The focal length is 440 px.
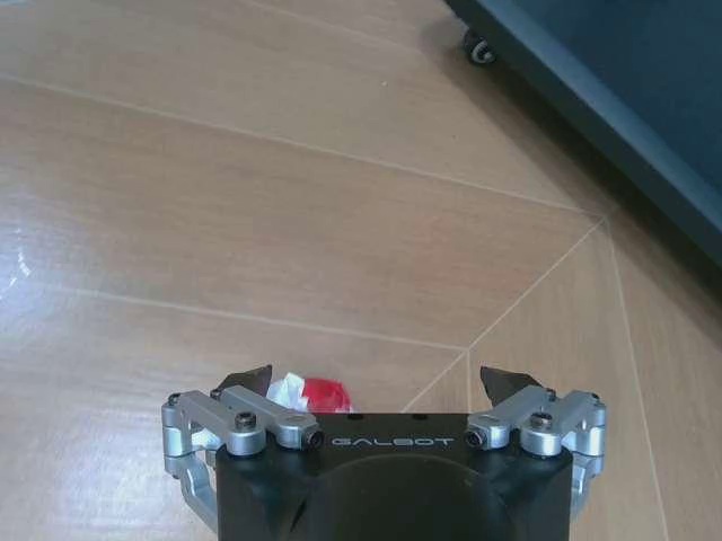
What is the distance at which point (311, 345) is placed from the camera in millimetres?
276

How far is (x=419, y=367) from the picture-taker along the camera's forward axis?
288mm

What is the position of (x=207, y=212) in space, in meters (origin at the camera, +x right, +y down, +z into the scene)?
(-0.098, -0.041, 0.292)

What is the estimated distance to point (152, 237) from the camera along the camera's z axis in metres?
0.277

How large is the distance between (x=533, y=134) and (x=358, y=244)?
213 millimetres

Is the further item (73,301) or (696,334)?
(696,334)

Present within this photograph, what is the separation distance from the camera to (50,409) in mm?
230

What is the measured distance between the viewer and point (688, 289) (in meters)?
0.377

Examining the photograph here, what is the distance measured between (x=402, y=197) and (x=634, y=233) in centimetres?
21.7

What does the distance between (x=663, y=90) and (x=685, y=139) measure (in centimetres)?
4.6

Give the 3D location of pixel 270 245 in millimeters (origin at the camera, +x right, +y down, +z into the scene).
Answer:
(-56, -19, 296)

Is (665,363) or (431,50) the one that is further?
(431,50)

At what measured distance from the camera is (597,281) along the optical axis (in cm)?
35.4

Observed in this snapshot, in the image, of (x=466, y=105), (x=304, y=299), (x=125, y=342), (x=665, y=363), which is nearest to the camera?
(x=125, y=342)

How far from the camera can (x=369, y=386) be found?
0.903 ft

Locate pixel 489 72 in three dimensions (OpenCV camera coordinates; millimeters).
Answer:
(129, -194, 421)

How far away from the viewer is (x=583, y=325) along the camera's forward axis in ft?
1.097

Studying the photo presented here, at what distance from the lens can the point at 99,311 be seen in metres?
0.254

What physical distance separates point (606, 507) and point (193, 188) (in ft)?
1.127

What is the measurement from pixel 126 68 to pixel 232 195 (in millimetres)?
129

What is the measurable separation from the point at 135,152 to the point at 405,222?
19.4 centimetres

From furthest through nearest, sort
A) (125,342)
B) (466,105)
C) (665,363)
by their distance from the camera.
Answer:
(466,105)
(665,363)
(125,342)

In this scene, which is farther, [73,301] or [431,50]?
[431,50]
